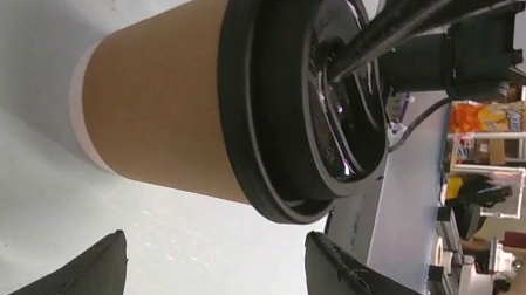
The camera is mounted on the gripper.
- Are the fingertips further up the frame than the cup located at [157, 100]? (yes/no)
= No.
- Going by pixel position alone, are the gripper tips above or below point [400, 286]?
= Above.
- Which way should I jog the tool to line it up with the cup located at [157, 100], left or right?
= left
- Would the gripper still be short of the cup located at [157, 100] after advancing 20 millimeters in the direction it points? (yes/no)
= Yes.
